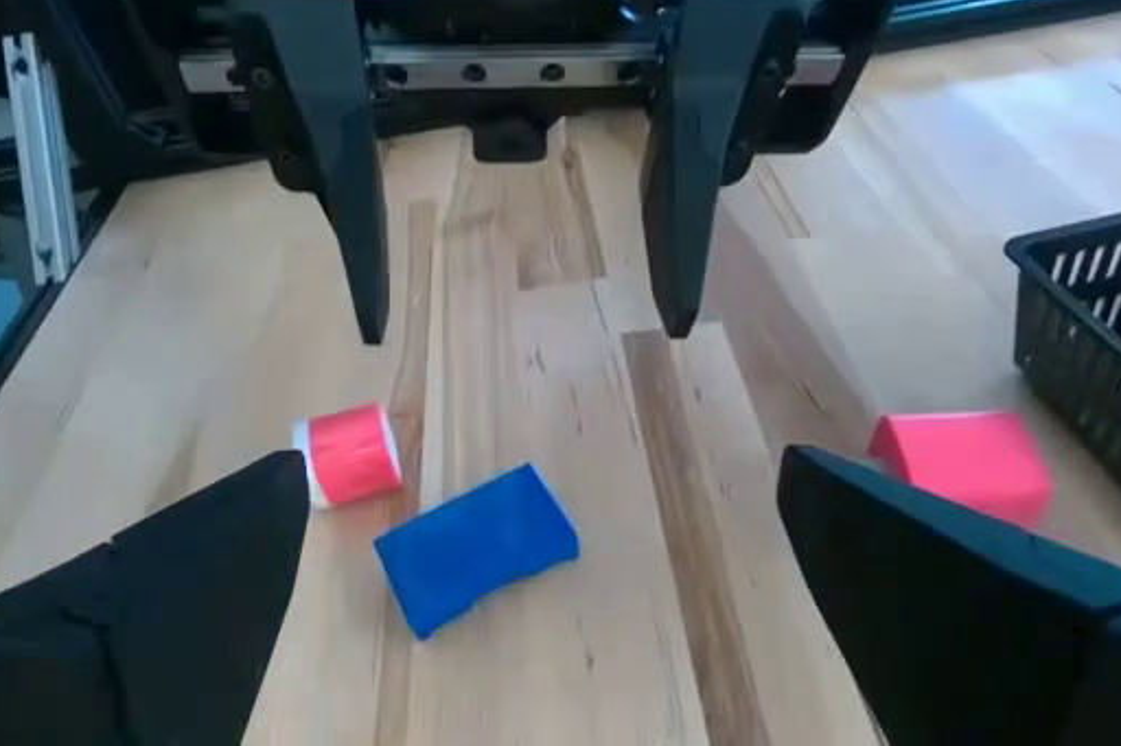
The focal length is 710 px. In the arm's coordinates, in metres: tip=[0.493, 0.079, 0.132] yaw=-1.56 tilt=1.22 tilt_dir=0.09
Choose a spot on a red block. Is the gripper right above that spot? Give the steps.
Red block: pixel (966, 453)
Spot straight below the gripper: below the picture
Offset right in the picture ~ 0.114 m
Offset up in the picture ~ 0.070 m
Picture right, in the arm's axes = (cos(yaw), sin(yaw)) = (cos(-1.56), sin(-1.56)) = (0.011, -1.000)
Picture up, in the arm's axes = (-sin(yaw), cos(yaw)) = (1.000, 0.011)
Move = offset right * picture right + offset up * picture up = 0.114 * (0.011, -1.000) + 0.070 * (1.000, 0.011) = (0.071, -0.113) m
Target = tip + move = (0.493, 0.079) + (0.071, -0.113) = (0.564, -0.034) m
Length of the move = sqrt(0.071**2 + (-0.113)**2) = 0.133 m
Lined up (within 0.02 m)? 0.133 >= 0.02, so no
